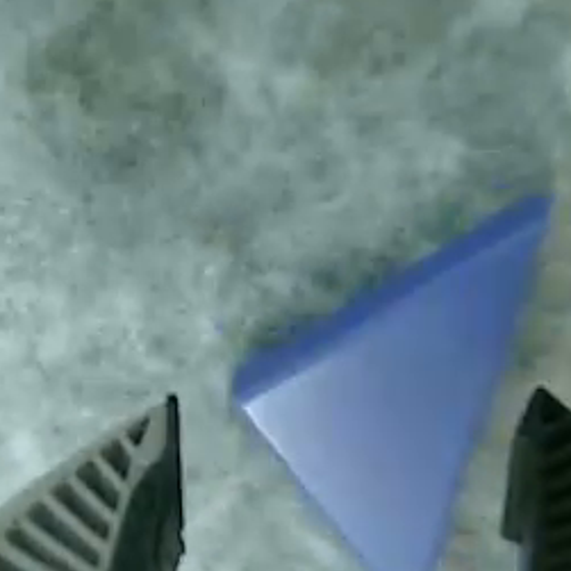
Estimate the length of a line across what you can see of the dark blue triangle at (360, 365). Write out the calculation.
Real size ≈ 2.8 cm
Edges: (281, 338), (487, 410)
Apparent size = √((487 - 281)² + (410 - 338)²) = 218 px
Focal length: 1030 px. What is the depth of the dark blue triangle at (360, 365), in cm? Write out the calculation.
Distance = focal length · real size / apparent size = 1030 · 2.8 / 218 = 13.2 cm
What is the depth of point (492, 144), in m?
0.124
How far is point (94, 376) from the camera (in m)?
0.137
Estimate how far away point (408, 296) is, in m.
0.125
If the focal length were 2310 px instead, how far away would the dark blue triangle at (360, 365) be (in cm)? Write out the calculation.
Distance = focal length · real size / apparent size = 2310 · 2.8 / 218 = 29.7 cm
